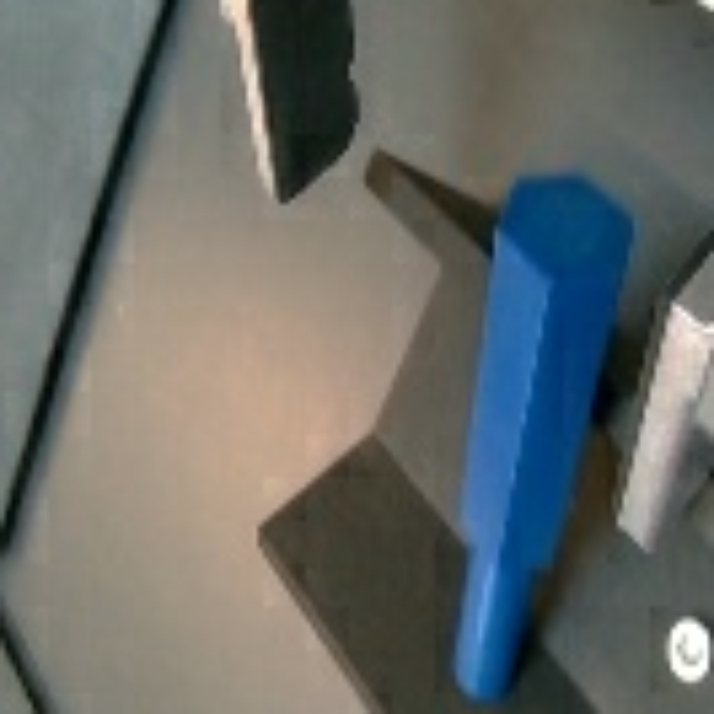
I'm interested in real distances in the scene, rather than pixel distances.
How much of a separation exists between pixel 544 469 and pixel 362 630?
78mm

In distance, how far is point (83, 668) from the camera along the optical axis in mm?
337

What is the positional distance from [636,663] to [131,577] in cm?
20.1

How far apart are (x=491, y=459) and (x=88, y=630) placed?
0.781 ft

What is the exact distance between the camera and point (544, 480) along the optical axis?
149mm

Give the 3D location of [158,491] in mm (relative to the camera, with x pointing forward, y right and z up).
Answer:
(312, -73, -38)

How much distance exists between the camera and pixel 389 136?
0.253 metres

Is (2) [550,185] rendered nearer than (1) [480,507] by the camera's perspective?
Yes

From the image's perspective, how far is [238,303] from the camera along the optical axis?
0.951 ft

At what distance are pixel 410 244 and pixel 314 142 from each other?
80 millimetres

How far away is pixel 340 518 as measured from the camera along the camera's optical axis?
0.226 meters

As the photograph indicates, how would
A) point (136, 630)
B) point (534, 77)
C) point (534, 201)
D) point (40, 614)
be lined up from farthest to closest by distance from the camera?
point (40, 614)
point (136, 630)
point (534, 77)
point (534, 201)

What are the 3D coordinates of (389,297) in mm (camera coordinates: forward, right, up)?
(250, 10, 13)

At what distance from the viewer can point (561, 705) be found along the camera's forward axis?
0.635ft

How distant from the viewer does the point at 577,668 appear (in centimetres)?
19.7

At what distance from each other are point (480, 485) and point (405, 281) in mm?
97

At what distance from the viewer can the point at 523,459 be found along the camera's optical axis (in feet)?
0.471

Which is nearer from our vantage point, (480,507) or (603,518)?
(480,507)

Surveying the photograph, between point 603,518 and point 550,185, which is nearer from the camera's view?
point 550,185

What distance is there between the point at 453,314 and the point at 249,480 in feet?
0.304

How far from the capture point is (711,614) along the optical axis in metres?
0.177

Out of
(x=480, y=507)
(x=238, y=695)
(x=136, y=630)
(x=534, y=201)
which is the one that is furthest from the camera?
(x=136, y=630)

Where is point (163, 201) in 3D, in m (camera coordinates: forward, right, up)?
(0.318, -0.070, 0.042)
